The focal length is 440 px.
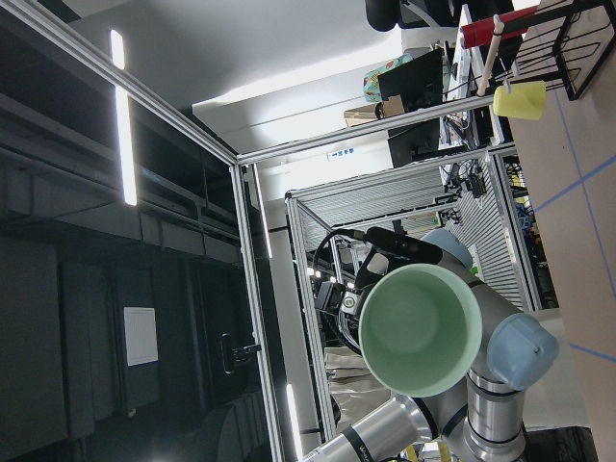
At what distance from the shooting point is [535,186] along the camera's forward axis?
1.133m

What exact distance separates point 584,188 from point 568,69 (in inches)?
8.99

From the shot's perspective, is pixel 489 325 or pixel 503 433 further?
pixel 503 433

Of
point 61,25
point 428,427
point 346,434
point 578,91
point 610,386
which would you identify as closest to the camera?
point 428,427

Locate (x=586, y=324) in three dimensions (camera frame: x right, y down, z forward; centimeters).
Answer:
(63.0, 21.6, 100.2)

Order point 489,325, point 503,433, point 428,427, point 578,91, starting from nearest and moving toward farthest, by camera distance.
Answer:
1. point 489,325
2. point 503,433
3. point 428,427
4. point 578,91

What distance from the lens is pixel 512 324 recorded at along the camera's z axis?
46.3 centimetres

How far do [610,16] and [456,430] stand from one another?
2.119ft

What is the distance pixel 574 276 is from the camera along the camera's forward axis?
101.4 cm

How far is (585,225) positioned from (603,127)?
230mm

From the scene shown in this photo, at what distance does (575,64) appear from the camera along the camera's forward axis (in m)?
0.793

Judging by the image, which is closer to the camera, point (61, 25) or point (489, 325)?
point (489, 325)

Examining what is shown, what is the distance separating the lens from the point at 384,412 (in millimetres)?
735

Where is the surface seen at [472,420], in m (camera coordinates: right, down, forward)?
(0.211, 0.246, 0.571)

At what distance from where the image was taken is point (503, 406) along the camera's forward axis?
52.1 centimetres

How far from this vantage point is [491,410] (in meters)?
0.529

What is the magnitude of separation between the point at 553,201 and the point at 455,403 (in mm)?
612

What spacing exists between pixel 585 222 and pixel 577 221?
0.118ft

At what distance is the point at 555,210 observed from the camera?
3.389 feet

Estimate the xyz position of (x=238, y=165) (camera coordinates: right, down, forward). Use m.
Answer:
(-0.244, -0.224, 1.548)

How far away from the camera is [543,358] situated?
444 mm

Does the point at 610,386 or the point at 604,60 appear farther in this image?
the point at 610,386

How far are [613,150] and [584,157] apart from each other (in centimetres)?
10.4
